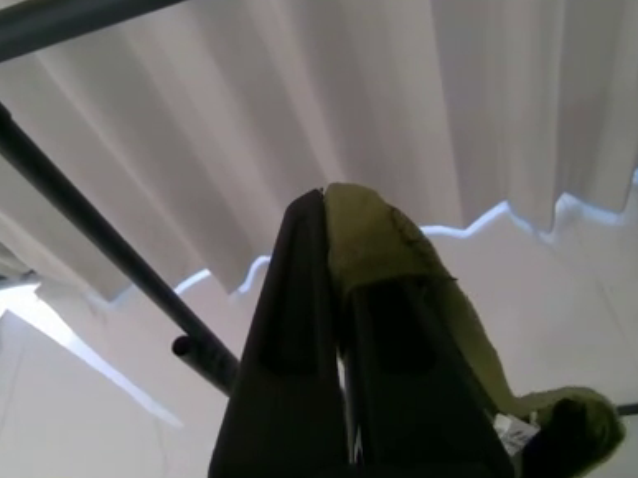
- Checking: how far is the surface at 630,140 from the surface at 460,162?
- About 13.3 inches.
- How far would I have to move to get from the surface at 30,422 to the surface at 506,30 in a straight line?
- About 59.8 inches.
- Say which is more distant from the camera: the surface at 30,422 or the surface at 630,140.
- The surface at 30,422.
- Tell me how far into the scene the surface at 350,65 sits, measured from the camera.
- About 39.8 inches.
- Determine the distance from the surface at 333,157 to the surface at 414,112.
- About 7.5 inches.
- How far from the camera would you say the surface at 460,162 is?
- About 48.5 inches.
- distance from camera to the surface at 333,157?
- About 45.6 inches.
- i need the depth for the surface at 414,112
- About 44.0 inches.
